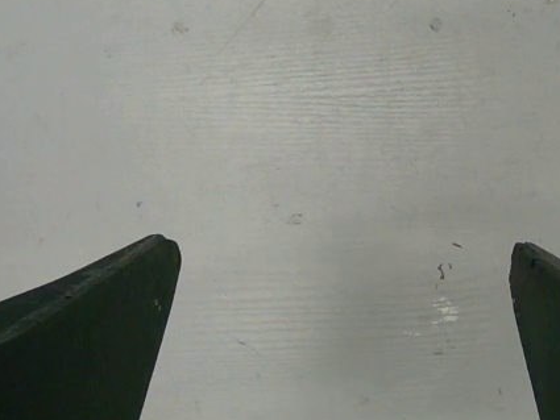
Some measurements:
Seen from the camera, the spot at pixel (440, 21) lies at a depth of 0.287 meters.
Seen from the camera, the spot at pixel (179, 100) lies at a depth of 0.318 meters.
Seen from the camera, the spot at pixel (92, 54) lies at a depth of 0.325 meters.
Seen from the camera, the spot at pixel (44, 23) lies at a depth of 0.329 meters.
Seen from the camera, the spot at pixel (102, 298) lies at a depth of 0.114 meters.
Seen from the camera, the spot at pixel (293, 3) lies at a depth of 0.302 meters.
